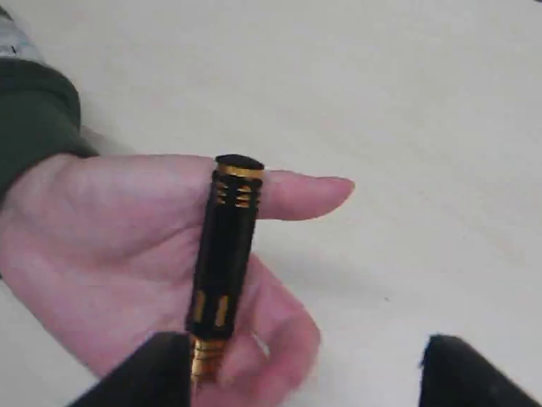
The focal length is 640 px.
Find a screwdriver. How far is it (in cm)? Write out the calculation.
Position in the image: (225, 257)
Edges: (201, 382), (242, 155)
Span in the image = sqrt((242 - 201)^2 + (382 - 155)^2) = 231 px
Real span ≈ 7.6 cm
Depth = focal length * real span / span in the image = 640 * 7.6 / 231 = 21.1 cm
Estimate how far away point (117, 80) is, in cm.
39.3
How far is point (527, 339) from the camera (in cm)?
33.3
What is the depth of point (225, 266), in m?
0.21
